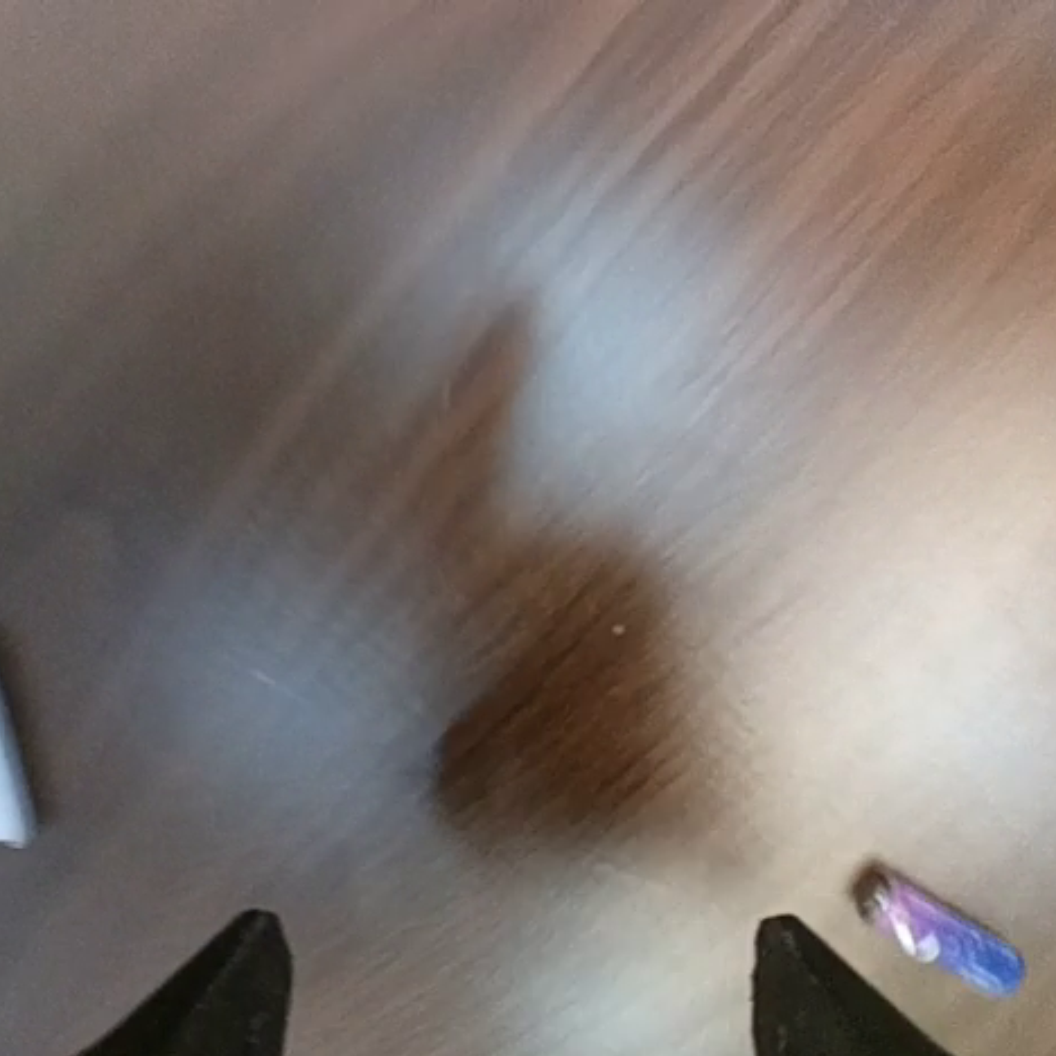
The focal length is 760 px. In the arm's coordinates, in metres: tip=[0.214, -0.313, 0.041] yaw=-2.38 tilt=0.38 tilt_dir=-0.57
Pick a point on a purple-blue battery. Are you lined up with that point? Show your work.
Purple-blue battery: at (930, 930)
Going straight down, the gripper lands at: (538, 848)
Offset right in the image: about 0.079 m
Offset up in the image: about -0.021 m
Image right, in the arm's axes = (cos(yaw), sin(yaw)) = (cos(-2.38), sin(-2.38)) = (-0.724, -0.690)
Image up, in the arm's axes = (-sin(yaw), cos(yaw)) = (0.690, -0.724)
Move = offset right * image right + offset up * image up = 0.079 * (-0.724, -0.690) + (-0.021) * (0.690, -0.724) = (-0.072, -0.039) m
Goal = tip + move = (0.214, -0.313) + (-0.072, -0.039) = (0.142, -0.352) m
Length of the move = sqrt((-0.072)^2 + (-0.039)^2) = 0.082 m
Lined up (within 0.02 m)? 0.082 >= 0.02, so no
